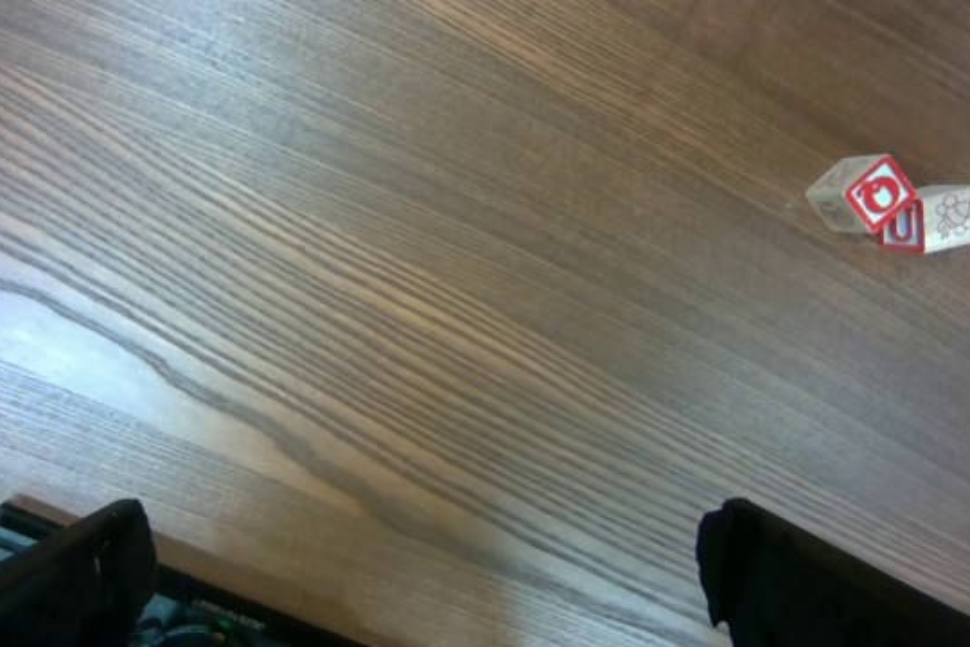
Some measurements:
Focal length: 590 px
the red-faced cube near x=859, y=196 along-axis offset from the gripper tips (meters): 0.23
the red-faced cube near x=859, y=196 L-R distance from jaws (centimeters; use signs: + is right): 22
